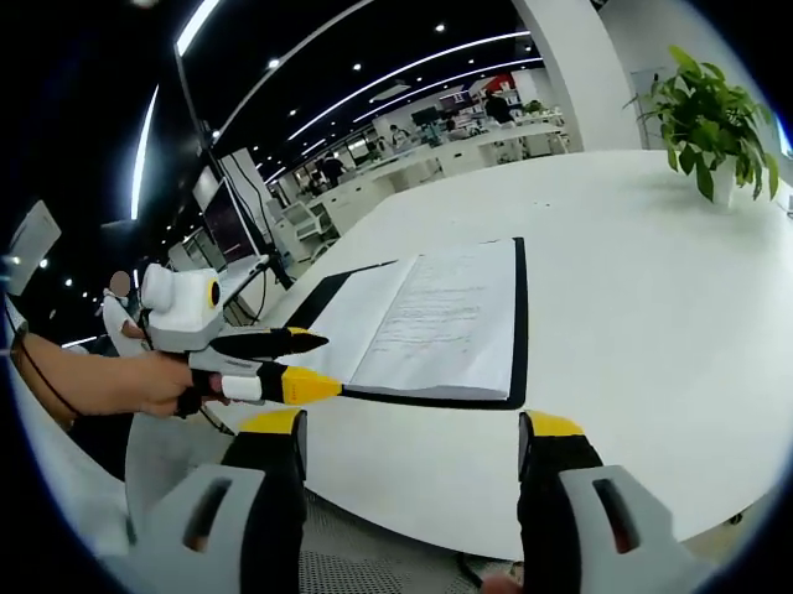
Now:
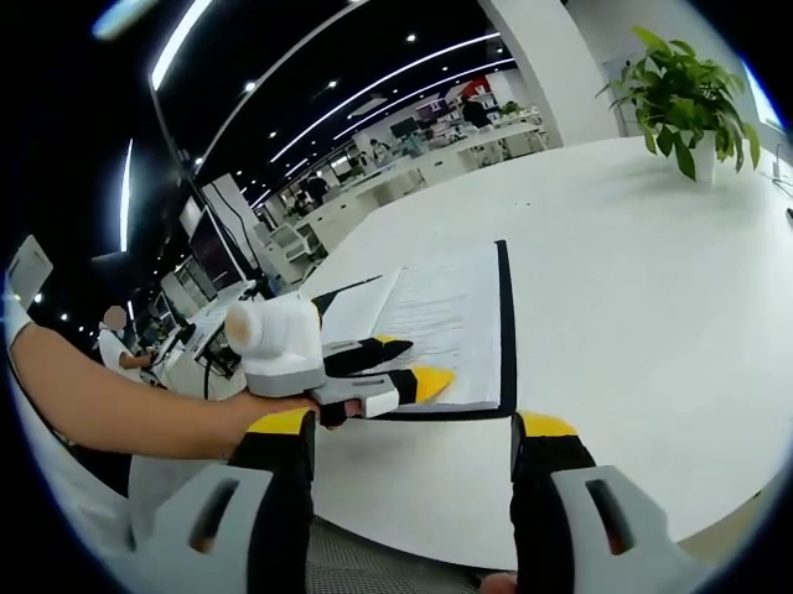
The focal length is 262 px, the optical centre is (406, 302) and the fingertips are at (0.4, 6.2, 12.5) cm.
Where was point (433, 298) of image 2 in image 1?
[449, 287]
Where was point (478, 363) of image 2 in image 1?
[490, 353]
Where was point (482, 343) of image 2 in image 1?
[496, 334]
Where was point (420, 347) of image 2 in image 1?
[433, 333]
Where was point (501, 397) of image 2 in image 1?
[510, 389]
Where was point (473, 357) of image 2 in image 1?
[485, 347]
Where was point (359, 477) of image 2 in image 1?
[360, 458]
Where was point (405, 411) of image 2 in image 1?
[412, 395]
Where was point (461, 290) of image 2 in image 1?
[479, 281]
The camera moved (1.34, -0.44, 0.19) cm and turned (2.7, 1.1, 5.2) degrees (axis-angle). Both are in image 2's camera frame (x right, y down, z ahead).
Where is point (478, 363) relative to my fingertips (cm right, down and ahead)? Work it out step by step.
Same point in image 1: (490, 353)
Lens distortion: too large to triangulate
Depth by eye ≈ 24.7 cm
Right of the camera ≈ 7.2 cm
Down from the camera ≈ 6.0 cm
Offset = (right, down, depth) - fingertips = (7.2, 6.0, 24.7) - (0.4, 6.2, 12.5) = (6.8, -0.2, 12.2) cm
If I closed now, would that point be between the fingertips? no
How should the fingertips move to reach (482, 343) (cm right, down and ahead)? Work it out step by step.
Same point in image 1: (496, 334)
Lens distortion: too large to triangulate
Depth by eye ≈ 26.5 cm
Right of the camera ≈ 8.0 cm
Down from the camera ≈ 4.3 cm
Offset = (right, down, depth) - fingertips = (8.0, 4.3, 26.5) - (0.4, 6.2, 12.5) = (7.6, -1.9, 14.0) cm
If I closed now, would that point be between the fingertips? no
